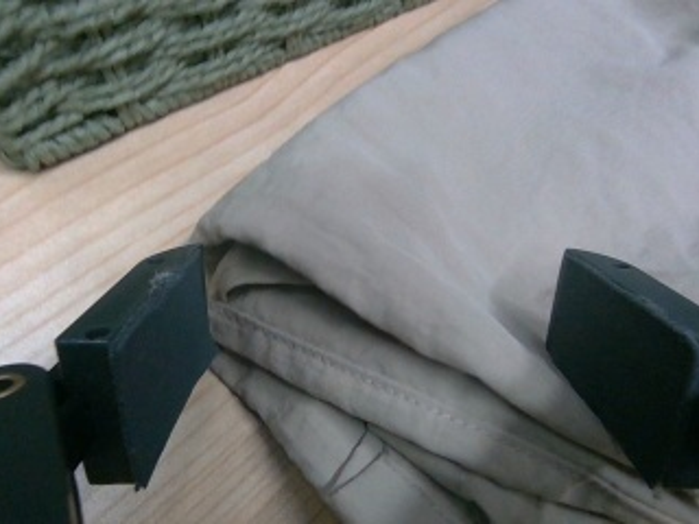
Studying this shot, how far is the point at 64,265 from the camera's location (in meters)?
0.11

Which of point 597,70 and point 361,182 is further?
point 597,70

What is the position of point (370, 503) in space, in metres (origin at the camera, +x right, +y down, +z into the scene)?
(0.004, 0.047, 0.093)

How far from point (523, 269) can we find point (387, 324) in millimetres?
38

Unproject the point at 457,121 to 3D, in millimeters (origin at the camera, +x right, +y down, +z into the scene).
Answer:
(28, -36, 123)

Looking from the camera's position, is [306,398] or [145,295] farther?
[306,398]

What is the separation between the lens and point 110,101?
0.12 metres

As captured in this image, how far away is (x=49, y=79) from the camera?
109 mm

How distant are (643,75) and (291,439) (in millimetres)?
159

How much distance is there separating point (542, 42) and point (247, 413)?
0.471 ft

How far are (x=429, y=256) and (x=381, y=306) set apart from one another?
15 millimetres

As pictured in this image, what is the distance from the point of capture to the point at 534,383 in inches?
3.14

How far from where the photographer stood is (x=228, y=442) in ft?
0.33

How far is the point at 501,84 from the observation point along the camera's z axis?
5.47 inches

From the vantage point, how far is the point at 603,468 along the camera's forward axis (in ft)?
0.25

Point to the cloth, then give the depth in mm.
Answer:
(486,208), 107 mm

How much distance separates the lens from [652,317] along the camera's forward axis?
0.07 metres

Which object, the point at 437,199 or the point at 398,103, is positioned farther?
the point at 398,103
